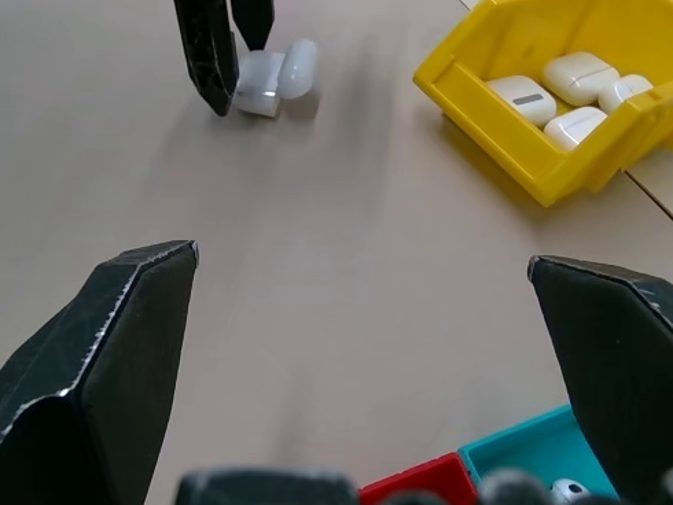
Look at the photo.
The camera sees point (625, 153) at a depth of 11 inches.
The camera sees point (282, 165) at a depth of 12 inches.
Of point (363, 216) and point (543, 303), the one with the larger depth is point (363, 216).
